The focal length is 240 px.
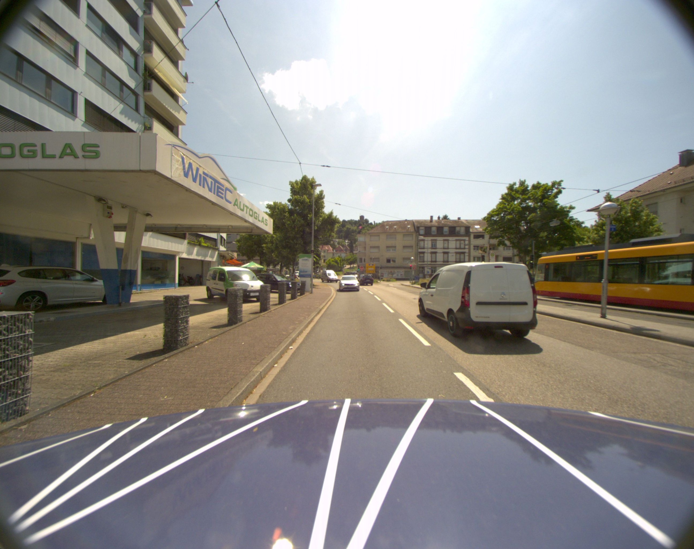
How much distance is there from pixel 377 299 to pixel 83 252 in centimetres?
1660

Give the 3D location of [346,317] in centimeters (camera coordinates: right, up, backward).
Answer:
(-9, -156, -934)

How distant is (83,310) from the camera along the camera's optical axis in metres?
9.87

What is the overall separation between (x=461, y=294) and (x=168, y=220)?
12481 mm

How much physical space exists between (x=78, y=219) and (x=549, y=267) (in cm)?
2677

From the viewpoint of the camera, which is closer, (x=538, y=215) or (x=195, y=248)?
(x=195, y=248)

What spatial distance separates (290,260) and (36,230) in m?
31.8

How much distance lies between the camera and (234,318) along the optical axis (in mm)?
6770

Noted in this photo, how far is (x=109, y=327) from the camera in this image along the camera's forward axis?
6.64 metres

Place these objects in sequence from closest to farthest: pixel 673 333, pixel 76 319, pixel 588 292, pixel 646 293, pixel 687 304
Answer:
1. pixel 673 333
2. pixel 76 319
3. pixel 687 304
4. pixel 646 293
5. pixel 588 292

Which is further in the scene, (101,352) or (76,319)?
(76,319)

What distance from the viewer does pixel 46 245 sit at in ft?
38.3

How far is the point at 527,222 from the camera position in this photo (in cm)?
2485

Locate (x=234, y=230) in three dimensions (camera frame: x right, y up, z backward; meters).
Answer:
(-6.07, 2.49, -13.03)

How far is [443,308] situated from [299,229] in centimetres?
2390

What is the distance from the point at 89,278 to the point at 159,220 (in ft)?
11.6

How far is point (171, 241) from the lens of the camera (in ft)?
61.0

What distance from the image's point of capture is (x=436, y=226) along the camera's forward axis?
201ft

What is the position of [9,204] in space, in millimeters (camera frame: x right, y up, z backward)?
(-12359, 2634, -8885)

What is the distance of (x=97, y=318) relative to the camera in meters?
7.85

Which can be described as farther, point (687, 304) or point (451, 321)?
point (687, 304)

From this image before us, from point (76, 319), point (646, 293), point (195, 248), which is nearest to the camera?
point (76, 319)

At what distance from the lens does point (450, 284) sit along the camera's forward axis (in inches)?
241
